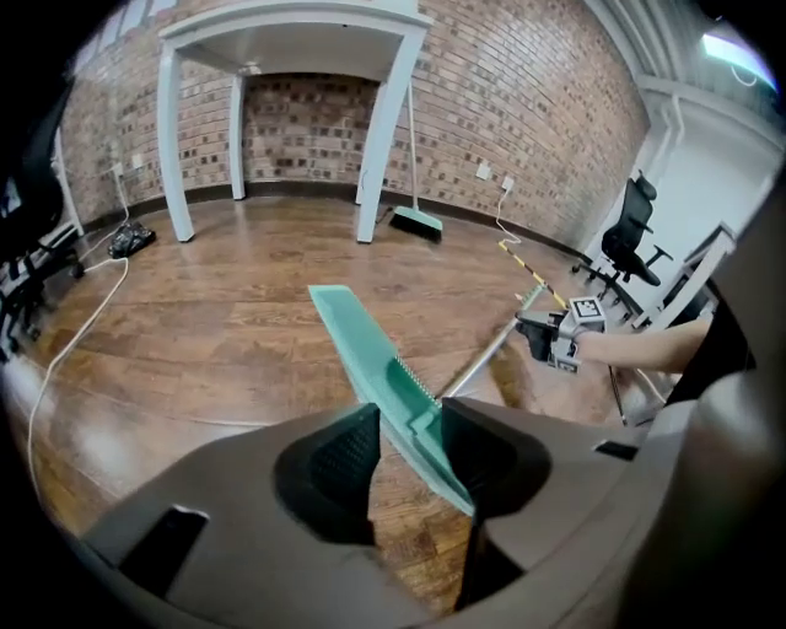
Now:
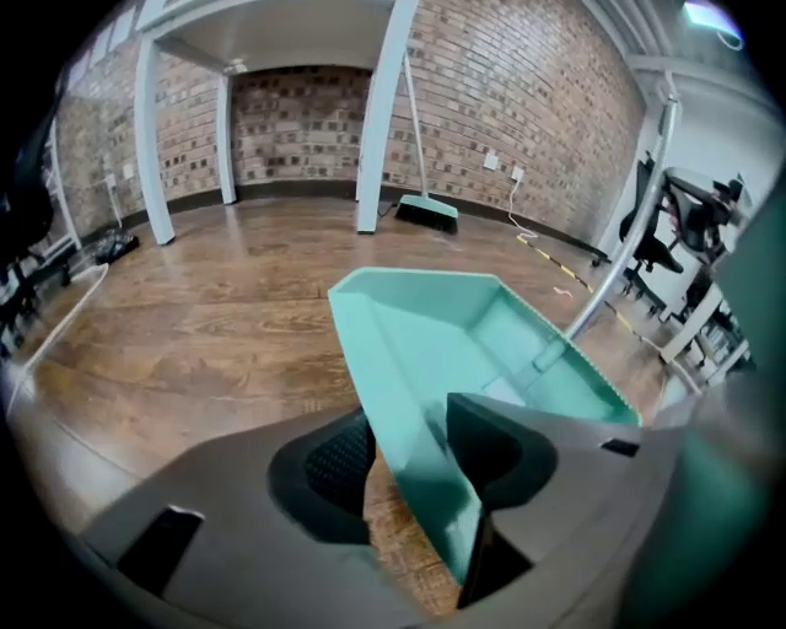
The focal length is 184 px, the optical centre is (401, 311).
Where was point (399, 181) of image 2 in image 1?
[396, 186]
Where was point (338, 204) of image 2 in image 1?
[339, 207]
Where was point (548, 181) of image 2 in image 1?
[538, 190]
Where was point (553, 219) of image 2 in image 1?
[539, 225]
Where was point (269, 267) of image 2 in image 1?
[291, 273]
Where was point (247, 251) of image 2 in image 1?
[268, 256]
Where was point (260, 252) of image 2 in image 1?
[280, 258]
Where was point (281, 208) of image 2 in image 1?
[289, 209]
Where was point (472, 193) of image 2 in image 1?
[462, 200]
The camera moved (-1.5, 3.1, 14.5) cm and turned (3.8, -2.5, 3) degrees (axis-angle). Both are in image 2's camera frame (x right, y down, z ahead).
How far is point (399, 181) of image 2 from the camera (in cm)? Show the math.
In image 1: (396, 186)
Lens distortion: too large to triangulate
Depth ≈ 88.8 cm
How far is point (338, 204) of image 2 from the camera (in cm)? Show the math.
In image 1: (339, 207)
Lens distortion: too large to triangulate
Depth ≈ 75.2 cm
